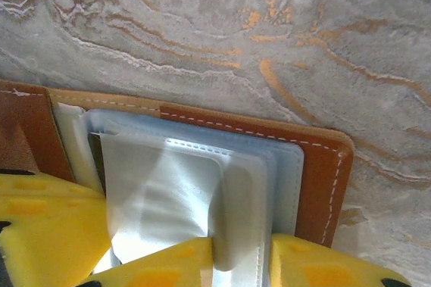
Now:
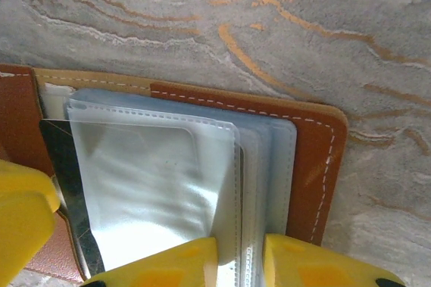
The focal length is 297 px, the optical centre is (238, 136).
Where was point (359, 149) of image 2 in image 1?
[396, 188]
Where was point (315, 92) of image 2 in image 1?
[355, 131]
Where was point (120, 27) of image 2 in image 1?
[155, 55]
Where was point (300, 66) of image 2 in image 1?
[342, 106]
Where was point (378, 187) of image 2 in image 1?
[412, 225]
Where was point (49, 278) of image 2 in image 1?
hidden
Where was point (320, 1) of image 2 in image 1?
[368, 46]
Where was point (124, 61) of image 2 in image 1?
[157, 88]
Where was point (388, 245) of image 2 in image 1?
[418, 280]
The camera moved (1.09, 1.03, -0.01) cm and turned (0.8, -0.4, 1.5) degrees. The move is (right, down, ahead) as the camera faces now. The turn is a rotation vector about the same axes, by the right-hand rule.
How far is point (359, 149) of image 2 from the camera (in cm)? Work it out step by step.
Match in image 1: (396, 188)
Lens distortion: small
Corrected for the turn = (396, 188) rotated by (-0.8, 0.4, -1.5) degrees = (400, 188)
Parallax in x = 400 - 359 = 41 px
Pixels from centre = 400 - 238 = 162 px
Depth = (focal length * move right - pixels from centre * move ahead) / parallax = (297 * 1.09 - 162 * (-0.01)) / 41 = (323.73 - (-1.62)) / 41 = 325.35 / 41 = 7.9 cm
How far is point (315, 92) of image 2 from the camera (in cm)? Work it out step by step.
Match in image 1: (355, 131)
Lens distortion: small
Corrected for the turn = (355, 131) rotated by (-0.8, 0.4, -1.5) degrees = (357, 132)
Parallax in x = 357 - 315 = 42 px
Pixels from centre = 357 - 238 = 119 px
Depth = (focal length * move right - pixels from centre * move ahead) / parallax = (297 * 1.09 - 119 * (-0.01)) / 42 = (323.73 - (-1.19)) / 42 = 324.92 / 42 = 7.7 cm
